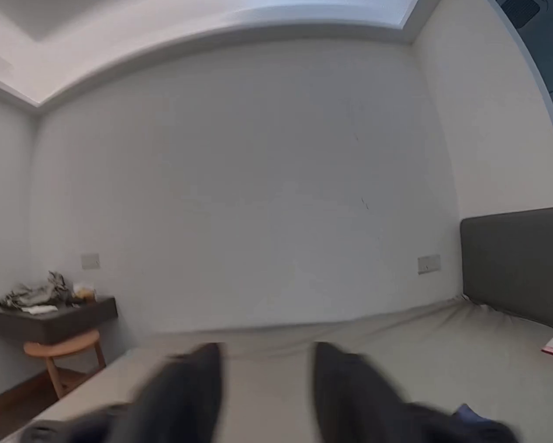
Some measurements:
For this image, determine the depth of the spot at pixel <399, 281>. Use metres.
1.34
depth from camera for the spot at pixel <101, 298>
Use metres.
1.30
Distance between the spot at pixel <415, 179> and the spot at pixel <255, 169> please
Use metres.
0.98
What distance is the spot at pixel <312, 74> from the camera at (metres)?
1.44
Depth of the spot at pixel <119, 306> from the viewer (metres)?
1.35
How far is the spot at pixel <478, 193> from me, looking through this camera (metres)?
1.17
